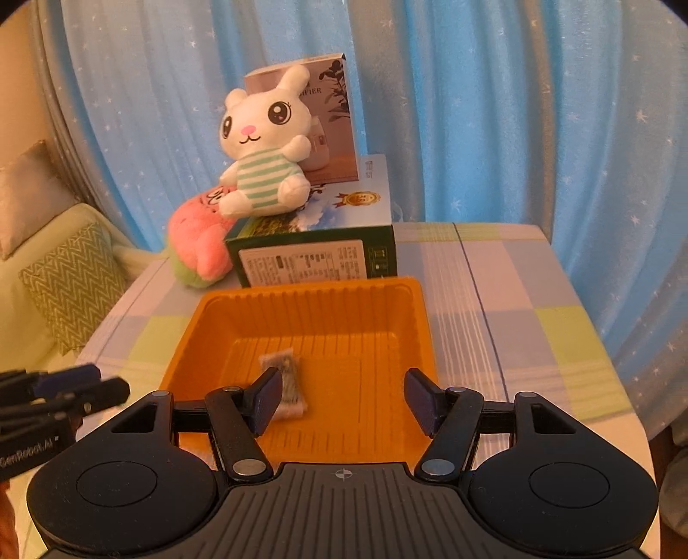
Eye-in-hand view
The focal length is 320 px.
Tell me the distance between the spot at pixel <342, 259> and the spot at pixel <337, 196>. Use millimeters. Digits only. 98
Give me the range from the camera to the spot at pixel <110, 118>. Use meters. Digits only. 0.805
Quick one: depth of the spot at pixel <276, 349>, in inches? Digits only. 15.7
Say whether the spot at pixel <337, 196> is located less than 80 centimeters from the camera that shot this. yes
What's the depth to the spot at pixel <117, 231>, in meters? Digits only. 1.154
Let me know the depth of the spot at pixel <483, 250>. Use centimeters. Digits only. 49.3
